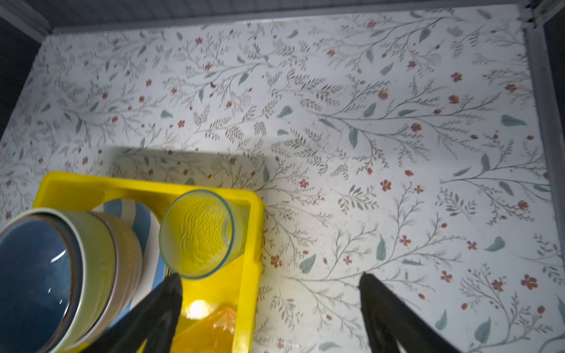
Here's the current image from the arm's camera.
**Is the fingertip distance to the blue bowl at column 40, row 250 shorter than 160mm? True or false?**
False

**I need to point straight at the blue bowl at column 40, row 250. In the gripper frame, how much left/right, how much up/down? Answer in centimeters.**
Left: 30.4cm, down: 11.7cm

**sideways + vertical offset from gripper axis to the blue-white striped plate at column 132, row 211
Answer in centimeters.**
Left: 23.1cm, down: 11.7cm

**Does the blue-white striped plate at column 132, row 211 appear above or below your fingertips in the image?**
Above

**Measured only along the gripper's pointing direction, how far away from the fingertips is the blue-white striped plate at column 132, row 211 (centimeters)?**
Roughly 21.0cm

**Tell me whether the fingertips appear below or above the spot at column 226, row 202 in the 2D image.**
Below

